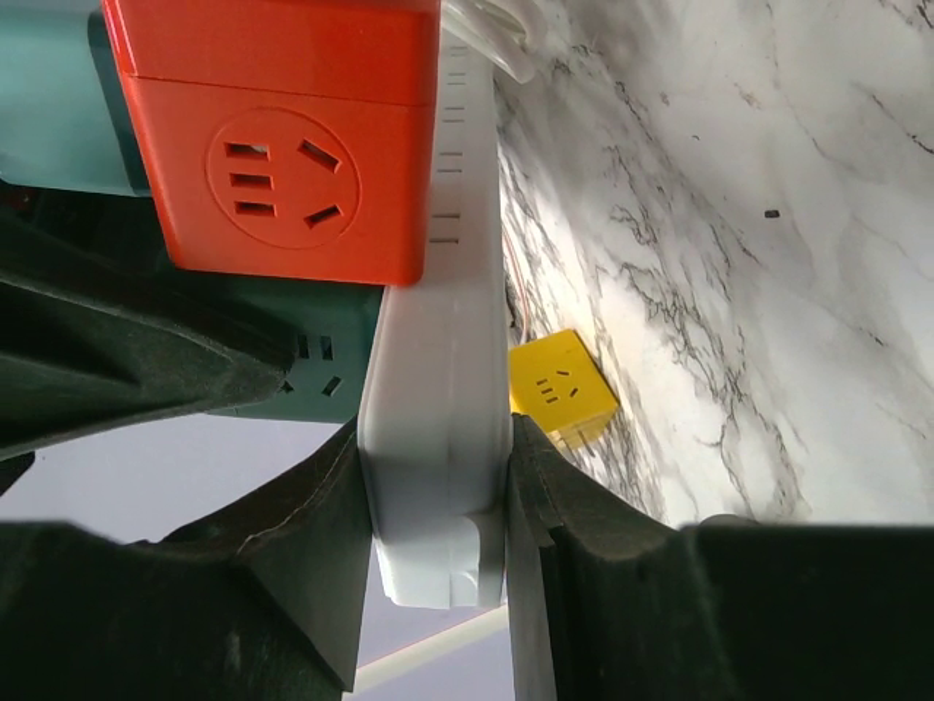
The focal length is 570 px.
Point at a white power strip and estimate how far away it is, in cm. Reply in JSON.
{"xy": [435, 424], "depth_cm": 11.1}
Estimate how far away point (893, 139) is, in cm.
14.3
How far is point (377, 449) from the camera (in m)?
0.111
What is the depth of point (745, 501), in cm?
25.4
